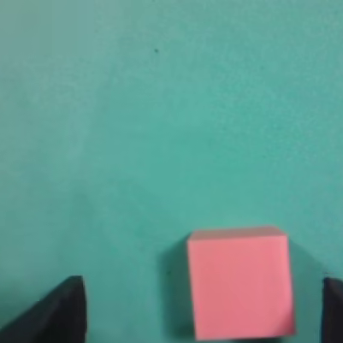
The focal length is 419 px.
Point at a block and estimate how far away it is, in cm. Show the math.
Location: (240, 283)
Endpoints: (190, 286), (292, 280)
Apparent size = √((292 - 190)² + (286 - 280)²) = 102 px
Real size ≈ 3.4 cm
Distance from the camera = focal length · real size / apparent size = 419 · 3.4 / 102 = 14.0 cm
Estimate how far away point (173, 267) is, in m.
0.173
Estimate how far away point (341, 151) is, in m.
0.168
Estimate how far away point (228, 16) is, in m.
0.168
